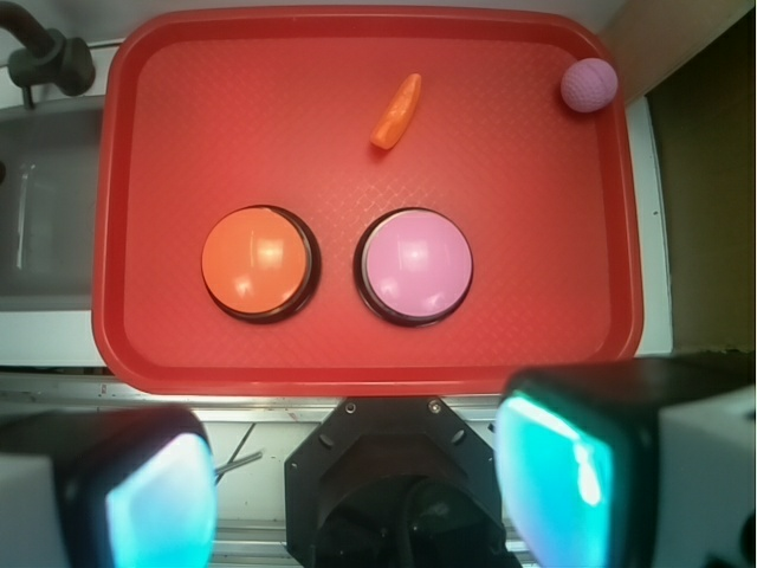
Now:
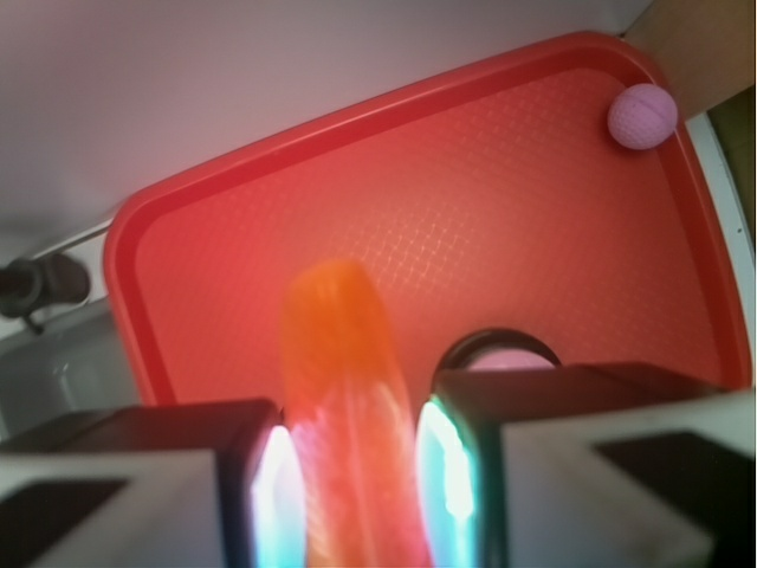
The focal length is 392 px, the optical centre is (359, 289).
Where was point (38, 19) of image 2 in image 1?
out of view
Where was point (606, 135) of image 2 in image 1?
[558, 96]
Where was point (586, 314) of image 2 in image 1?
[503, 228]
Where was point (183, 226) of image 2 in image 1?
[194, 55]
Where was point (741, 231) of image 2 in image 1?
[657, 214]
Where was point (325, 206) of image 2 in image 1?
[318, 75]
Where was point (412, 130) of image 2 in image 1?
[407, 43]
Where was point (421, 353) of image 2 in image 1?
[357, 216]
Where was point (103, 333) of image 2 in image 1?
[87, 122]
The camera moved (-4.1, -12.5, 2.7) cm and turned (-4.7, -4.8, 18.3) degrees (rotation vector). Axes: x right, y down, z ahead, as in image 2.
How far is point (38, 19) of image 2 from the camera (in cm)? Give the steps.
Match in image 1: out of view, so can't triangulate
Depth by eye ≈ 12.9 cm
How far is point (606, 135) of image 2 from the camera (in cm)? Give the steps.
Match in image 1: (558, 96)
Lens distortion: too large to triangulate
Depth by eye ≈ 25.7 cm
